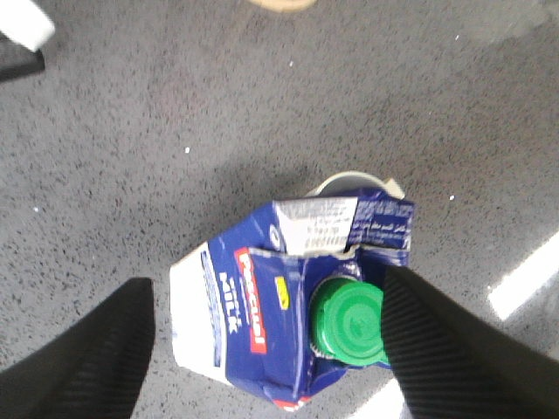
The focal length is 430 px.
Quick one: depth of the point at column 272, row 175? I'd say 15.9 inches.
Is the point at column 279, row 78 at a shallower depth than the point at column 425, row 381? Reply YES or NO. NO
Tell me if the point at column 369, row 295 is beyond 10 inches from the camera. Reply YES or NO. NO
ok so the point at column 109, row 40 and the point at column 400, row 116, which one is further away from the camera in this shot The point at column 400, row 116 is the more distant one.
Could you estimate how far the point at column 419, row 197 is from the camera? About 17.7 inches from the camera.
